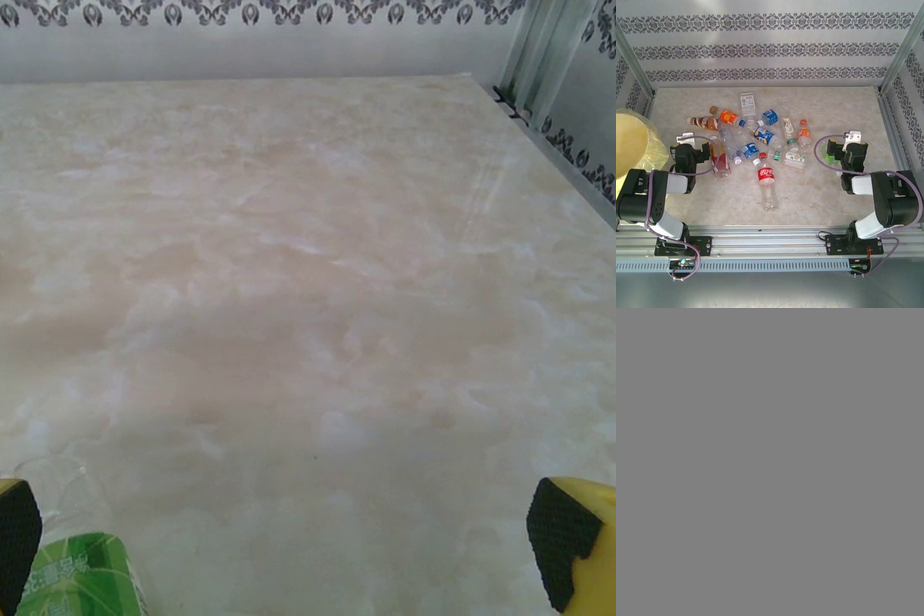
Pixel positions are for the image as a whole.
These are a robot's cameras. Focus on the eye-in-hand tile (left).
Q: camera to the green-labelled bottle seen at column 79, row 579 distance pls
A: 103 mm
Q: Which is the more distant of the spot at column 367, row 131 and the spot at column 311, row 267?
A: the spot at column 367, row 131
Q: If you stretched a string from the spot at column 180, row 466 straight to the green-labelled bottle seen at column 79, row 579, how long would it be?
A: 76 mm
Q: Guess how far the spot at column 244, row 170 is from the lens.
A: 315 mm
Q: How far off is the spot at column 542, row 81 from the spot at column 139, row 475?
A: 456 mm
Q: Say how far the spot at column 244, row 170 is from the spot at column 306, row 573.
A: 234 mm
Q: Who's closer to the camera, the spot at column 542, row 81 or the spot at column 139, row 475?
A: the spot at column 139, row 475
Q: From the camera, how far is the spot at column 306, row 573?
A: 158 mm
